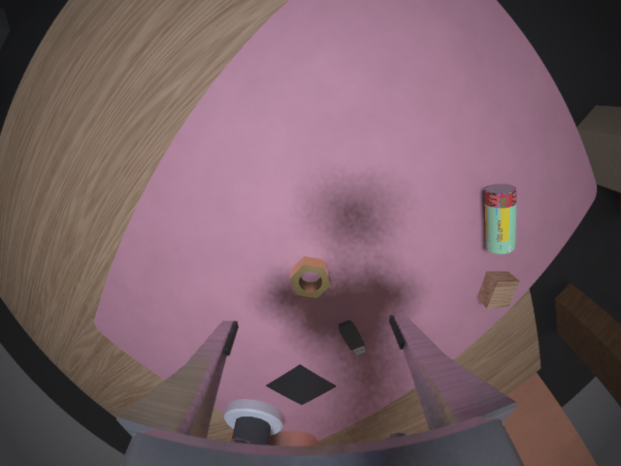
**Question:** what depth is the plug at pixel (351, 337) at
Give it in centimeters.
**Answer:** 26.9 centimeters

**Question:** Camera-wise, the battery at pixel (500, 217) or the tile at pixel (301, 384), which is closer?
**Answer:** the battery

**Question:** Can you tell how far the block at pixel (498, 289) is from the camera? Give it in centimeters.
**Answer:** 23.3 centimeters

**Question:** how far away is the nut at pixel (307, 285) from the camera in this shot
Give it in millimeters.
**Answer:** 246 millimeters

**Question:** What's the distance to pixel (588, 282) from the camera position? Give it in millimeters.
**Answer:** 1180 millimeters

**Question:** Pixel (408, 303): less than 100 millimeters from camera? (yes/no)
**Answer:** no

